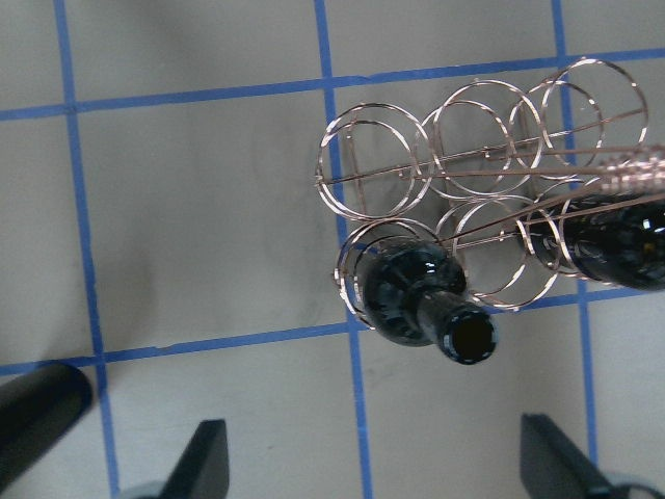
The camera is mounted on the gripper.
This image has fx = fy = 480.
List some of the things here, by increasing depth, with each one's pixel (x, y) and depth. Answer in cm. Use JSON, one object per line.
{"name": "black cylindrical object", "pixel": [459, 327], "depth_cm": 22.2}
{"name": "dark glass bottle", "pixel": [413, 290], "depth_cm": 28.8}
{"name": "dark glass bottle", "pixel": [626, 246], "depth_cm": 32.6}
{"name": "black cylindrical object", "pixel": [37, 408], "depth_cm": 37.4}

